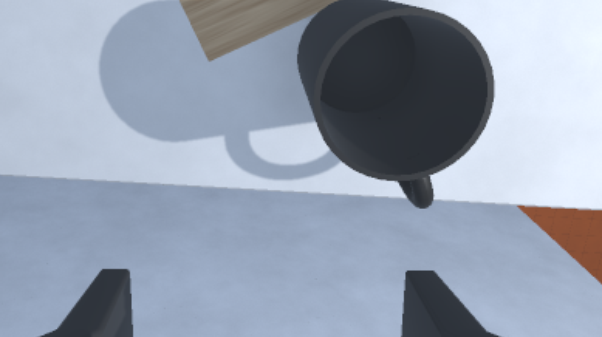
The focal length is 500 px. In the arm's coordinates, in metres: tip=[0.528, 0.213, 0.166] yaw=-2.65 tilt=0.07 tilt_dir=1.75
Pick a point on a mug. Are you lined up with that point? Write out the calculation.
Mug: at (395, 88)
Going straight down, the gripper lands at: (264, 90)
Gap right in the image: about 0.084 m
Gap up in the image: about 0.003 m
Image right, in the arm's axes = (cos(yaw), sin(yaw)) = (cos(-2.65), sin(-2.65)) = (-0.882, -0.472)
Image up, in the arm's axes = (-sin(yaw), cos(yaw)) = (0.472, -0.882)
Move = gap right * image right + gap up * image up = 0.084 * (-0.882, -0.472) + 0.003 * (0.472, -0.882) = (-0.073, -0.042) m
Target = tip + move = (0.528, 0.213) + (-0.073, -0.042) = (0.455, 0.171) m
Distance to move = sqrt((-0.073)^2 + (-0.042)^2) = 0.084 m
Lined up (within 0.02 m)? 0.084 >= 0.02, so no
